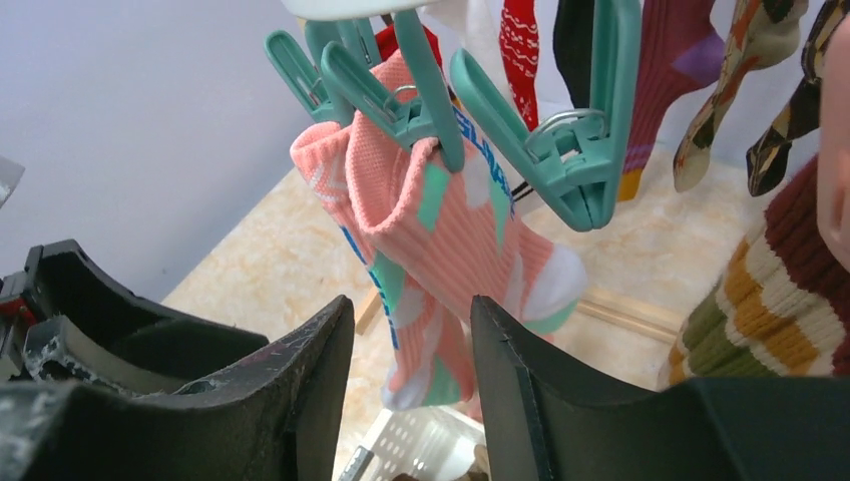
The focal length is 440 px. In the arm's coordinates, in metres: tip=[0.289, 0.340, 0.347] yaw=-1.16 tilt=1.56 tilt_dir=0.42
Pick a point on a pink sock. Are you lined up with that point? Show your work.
Pink sock: at (442, 230)
Spot straight below the gripper: below the image
Error right in the image ≈ 0.011 m
Error up in the image ≈ 0.029 m
Image right, in the arm's axes = (cos(yaw), sin(yaw)) = (cos(-1.16), sin(-1.16)) = (0.399, -0.917)
Image up, in the arm's axes = (-sin(yaw), cos(yaw)) = (0.917, 0.399)
Move = error right × image right + error up × image up = 0.011 × (0.399, -0.917) + 0.029 × (0.917, 0.399) = (0.031, 0.001) m
New position = tip + move = (0.289, 0.340) + (0.031, 0.001) = (0.320, 0.341) m
Distance to move = √(0.031² + 0.001²) = 0.031 m
Lined up (within 0.02 m)? 0.031 ≥ 0.02, so no
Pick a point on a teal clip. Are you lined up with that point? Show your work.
Teal clip: at (421, 111)
Spot straight below the gripper: below the image
Error right in the image ≈ 0.012 m
Error up in the image ≈ 0.048 m
Image right, in the arm's axes = (cos(yaw), sin(yaw)) = (cos(-1.16), sin(-1.16)) = (0.399, -0.917)
Image up, in the arm's axes = (-sin(yaw), cos(yaw)) = (0.917, 0.399)
Move = error right × image right + error up × image up = 0.012 × (0.399, -0.917) + 0.048 × (0.917, 0.399) = (0.049, 0.008) m
New position = tip + move = (0.289, 0.340) + (0.049, 0.008) = (0.338, 0.348) m
Distance to move = √(0.049² + 0.008²) = 0.050 m
Lined up (within 0.02 m)? 0.050 ≥ 0.02, so no
